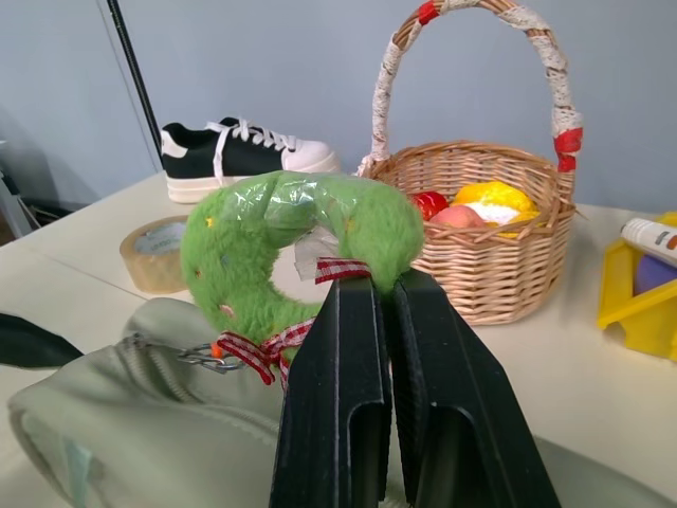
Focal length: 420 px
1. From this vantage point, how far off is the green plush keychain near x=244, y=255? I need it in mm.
The green plush keychain near x=244, y=255 sits about 116 millimeters away.
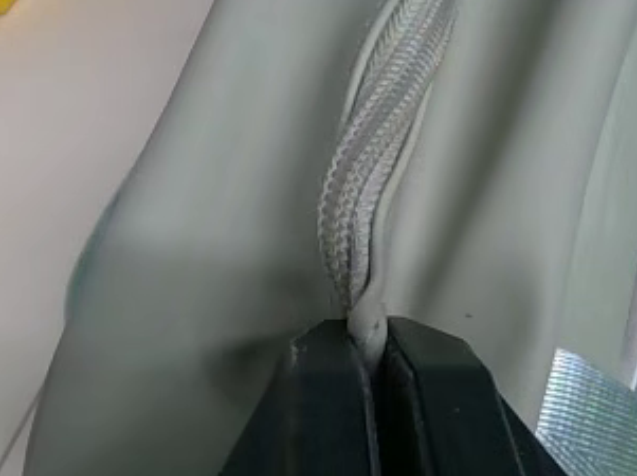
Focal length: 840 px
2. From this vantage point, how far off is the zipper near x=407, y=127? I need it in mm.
The zipper near x=407, y=127 sits about 107 millimeters away.
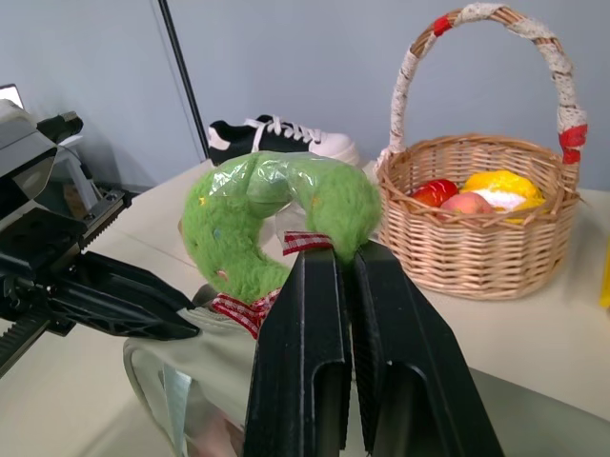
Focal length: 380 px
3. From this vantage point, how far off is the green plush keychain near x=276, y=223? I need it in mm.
The green plush keychain near x=276, y=223 sits about 116 millimeters away.
